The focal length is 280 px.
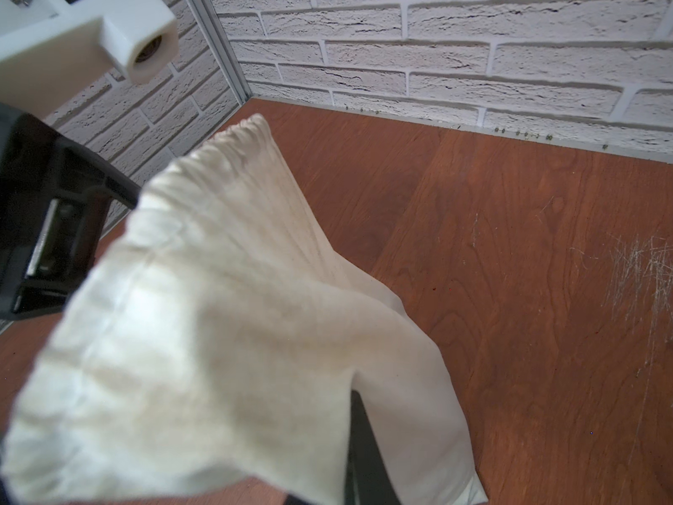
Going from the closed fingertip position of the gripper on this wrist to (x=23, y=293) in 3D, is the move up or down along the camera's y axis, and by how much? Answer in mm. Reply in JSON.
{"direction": "up", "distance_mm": 35}

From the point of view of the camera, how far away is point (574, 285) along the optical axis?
305 mm

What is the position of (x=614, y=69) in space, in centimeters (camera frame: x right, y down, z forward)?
(35.3, -21.6, 34.6)

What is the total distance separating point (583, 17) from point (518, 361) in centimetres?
38.6

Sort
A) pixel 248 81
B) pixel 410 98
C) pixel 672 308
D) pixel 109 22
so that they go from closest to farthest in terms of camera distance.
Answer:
pixel 109 22 < pixel 672 308 < pixel 410 98 < pixel 248 81

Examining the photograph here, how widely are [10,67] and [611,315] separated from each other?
44.9cm

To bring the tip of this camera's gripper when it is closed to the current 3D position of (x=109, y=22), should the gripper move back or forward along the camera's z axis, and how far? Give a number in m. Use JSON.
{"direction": "forward", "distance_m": 0.019}

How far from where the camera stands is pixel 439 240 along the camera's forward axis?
37.6 cm

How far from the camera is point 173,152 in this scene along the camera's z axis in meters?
0.684

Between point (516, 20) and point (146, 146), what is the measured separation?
0.715 m

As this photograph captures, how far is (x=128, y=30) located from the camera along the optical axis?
118 millimetres

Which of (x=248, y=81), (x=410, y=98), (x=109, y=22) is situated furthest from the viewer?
(x=248, y=81)

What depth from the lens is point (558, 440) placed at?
0.799ft

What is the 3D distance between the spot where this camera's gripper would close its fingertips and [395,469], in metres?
0.046

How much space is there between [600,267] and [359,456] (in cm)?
37.8

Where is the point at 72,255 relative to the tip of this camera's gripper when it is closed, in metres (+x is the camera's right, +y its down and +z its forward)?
(-0.108, -0.048, 0.019)

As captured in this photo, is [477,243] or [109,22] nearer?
[109,22]

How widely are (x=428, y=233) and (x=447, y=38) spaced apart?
0.286 meters

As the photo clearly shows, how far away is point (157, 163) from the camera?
661 millimetres

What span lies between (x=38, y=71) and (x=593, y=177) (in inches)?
20.72

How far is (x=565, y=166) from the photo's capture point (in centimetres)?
38.9

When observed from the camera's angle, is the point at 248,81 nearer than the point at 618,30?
No

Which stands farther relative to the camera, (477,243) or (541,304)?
(477,243)

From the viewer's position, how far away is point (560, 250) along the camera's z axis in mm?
329

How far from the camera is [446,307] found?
0.327 meters

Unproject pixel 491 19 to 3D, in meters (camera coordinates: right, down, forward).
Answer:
(0.214, -0.297, 0.378)

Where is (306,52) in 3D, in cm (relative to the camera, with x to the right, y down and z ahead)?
(-6.2, -38.5, 58.0)
